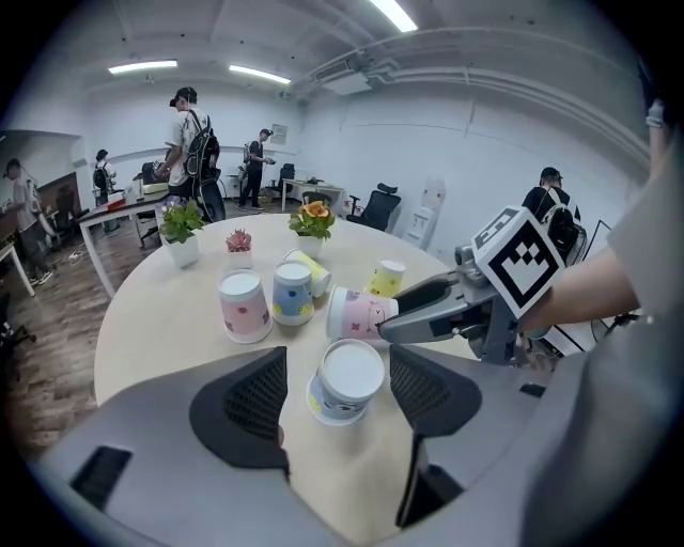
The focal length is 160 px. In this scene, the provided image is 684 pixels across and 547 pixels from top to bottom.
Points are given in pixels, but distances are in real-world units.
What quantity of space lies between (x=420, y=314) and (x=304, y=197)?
2908mm

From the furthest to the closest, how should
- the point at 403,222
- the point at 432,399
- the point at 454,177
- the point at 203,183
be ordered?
the point at 403,222 → the point at 454,177 → the point at 203,183 → the point at 432,399

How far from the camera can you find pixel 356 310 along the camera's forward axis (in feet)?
0.59

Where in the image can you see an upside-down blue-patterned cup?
(344, 380)

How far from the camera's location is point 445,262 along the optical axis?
7.153ft

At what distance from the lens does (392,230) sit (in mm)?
2687

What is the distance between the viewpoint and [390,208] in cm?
234.0

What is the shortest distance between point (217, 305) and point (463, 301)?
34.3 cm

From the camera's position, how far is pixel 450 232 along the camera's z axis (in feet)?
6.70

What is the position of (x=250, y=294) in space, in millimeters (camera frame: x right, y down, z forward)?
(-105, 29, 174)

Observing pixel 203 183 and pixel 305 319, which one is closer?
pixel 305 319

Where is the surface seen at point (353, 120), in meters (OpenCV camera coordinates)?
(0.276, -3.176, 2.680)

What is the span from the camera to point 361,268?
0.43m

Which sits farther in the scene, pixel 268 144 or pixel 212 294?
pixel 268 144

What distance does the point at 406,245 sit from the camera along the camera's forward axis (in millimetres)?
685

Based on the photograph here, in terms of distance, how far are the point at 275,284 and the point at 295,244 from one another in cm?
29.5

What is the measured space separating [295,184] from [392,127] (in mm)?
2105

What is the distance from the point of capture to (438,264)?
573 millimetres
